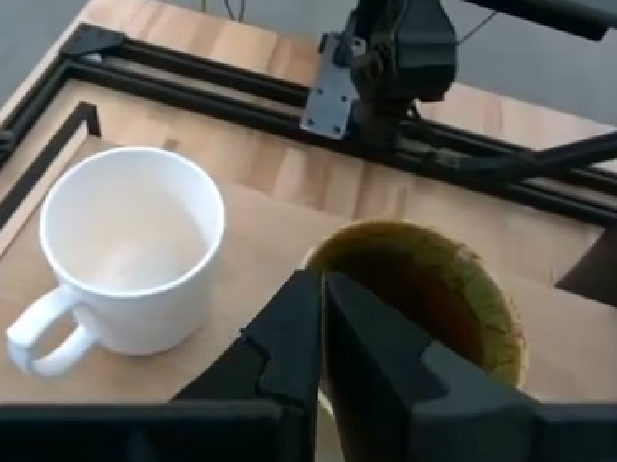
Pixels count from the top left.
Give your best guess for how wide the white mug is. Use a full sentence.
Answer: To grasp the white mug, the gripper must open about 8.1 cm.
Between the dark cup at x=614, y=271 and the white mug at x=132, y=220, how far is it? Use a full sentence.
Answer: A straight line from the white mug at x=132, y=220 to the dark cup at x=614, y=271 would be 42.3 cm long.
Tell me the distance from the camera to the dark cup at x=614, y=271. Use a full sentence.
Answer: The dark cup at x=614, y=271 appears at a camera distance of 46.3 cm.
